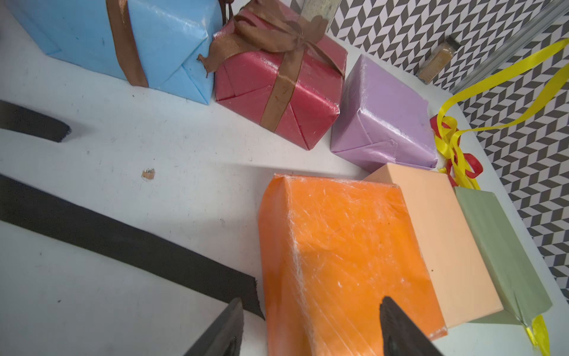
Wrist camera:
> Choose right or left: which side of the light blue box located at (174, 26) is the brown ribbon located at (293, 36) on in the image?
[A] right
[B] left
A
> Does pushing the gripper 10 cm ahead make its fingertips overshoot the brown ribbon located at (293, 36)?
[A] No
[B] Yes
A
